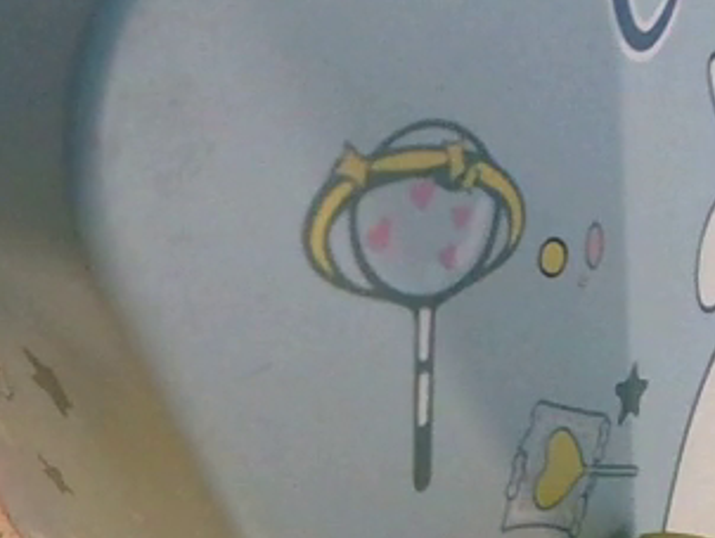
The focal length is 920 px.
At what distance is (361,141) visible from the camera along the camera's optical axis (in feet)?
0.18

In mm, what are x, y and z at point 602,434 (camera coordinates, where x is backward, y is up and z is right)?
(-84, -15, 21)

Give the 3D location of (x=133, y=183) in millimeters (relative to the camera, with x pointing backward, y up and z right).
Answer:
(-45, 4, -11)

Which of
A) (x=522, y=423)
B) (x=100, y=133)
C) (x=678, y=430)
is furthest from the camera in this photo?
(x=678, y=430)

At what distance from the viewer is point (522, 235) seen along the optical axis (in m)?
0.07

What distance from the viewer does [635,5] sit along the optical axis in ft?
0.25

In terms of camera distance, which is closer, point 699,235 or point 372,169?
point 372,169

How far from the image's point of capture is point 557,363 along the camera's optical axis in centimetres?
7.6

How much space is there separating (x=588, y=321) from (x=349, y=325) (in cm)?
2.9

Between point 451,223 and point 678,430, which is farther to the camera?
point 678,430

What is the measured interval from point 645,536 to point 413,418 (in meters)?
0.04

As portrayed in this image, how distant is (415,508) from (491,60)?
0.03 m

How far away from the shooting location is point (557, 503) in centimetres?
8.0

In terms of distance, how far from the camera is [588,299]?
3.05 inches

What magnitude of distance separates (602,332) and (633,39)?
0.96 inches

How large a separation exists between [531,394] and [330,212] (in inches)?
1.11

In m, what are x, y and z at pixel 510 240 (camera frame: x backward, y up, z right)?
(-0.068, 0.002, 0.011)

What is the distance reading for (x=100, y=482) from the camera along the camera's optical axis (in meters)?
0.07

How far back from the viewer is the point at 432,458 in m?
0.07

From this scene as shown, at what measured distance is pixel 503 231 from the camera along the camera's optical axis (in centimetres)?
6.7

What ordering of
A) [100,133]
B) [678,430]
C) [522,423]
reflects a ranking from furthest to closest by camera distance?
[678,430] → [522,423] → [100,133]

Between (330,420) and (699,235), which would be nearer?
(330,420)

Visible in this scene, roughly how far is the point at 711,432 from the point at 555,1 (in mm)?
56
